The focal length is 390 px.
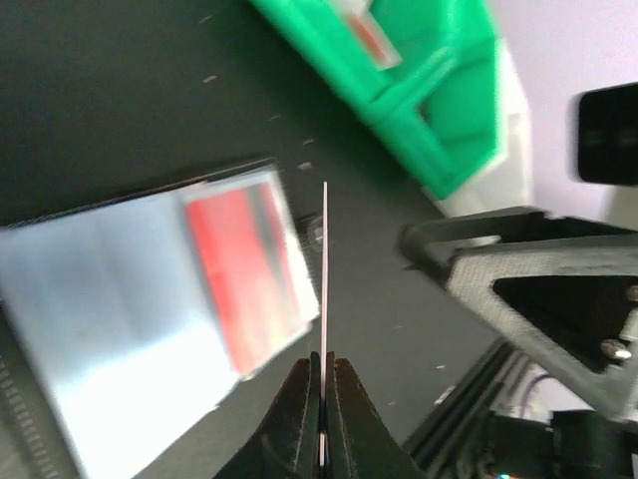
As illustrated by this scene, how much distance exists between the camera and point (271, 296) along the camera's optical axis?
0.674ft

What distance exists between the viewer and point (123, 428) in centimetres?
14.2

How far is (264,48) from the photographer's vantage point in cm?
23.5

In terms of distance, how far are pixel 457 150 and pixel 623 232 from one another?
0.222 m

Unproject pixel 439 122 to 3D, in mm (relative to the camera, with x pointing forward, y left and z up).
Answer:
(388, -119, 120)

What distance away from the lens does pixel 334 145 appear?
0.283 m

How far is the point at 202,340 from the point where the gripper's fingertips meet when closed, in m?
0.090

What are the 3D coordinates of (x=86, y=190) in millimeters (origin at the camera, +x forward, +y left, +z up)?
(150, 90, 20)

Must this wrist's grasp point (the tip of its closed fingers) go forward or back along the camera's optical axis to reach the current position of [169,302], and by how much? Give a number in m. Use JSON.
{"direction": "forward", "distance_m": 0.062}

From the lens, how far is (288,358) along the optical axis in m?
0.225

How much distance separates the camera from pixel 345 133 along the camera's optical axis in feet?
0.972

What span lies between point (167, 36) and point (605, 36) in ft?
2.316

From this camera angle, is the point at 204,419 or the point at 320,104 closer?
the point at 204,419

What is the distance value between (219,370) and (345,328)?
0.381 ft

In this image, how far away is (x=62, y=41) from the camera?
14.8 centimetres

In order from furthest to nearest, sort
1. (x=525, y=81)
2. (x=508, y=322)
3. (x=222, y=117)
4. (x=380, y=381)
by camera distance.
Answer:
(x=525, y=81) → (x=380, y=381) → (x=222, y=117) → (x=508, y=322)

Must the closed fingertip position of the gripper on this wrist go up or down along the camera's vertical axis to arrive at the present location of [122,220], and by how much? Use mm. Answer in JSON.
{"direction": "up", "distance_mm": 42}

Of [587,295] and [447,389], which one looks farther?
[447,389]

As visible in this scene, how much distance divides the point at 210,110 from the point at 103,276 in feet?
0.335

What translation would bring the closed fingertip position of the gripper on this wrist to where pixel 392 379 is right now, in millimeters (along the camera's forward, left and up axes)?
(219, -58, -77)

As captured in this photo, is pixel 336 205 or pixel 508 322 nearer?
pixel 508 322

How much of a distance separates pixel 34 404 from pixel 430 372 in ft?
1.051

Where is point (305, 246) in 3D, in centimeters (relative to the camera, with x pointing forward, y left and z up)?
(24.6, 0.9, -0.3)

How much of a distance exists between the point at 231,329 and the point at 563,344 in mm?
138

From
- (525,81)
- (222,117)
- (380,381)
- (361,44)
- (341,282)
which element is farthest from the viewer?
(525,81)

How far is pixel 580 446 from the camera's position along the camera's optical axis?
0.371 meters

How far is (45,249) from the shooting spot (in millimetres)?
130
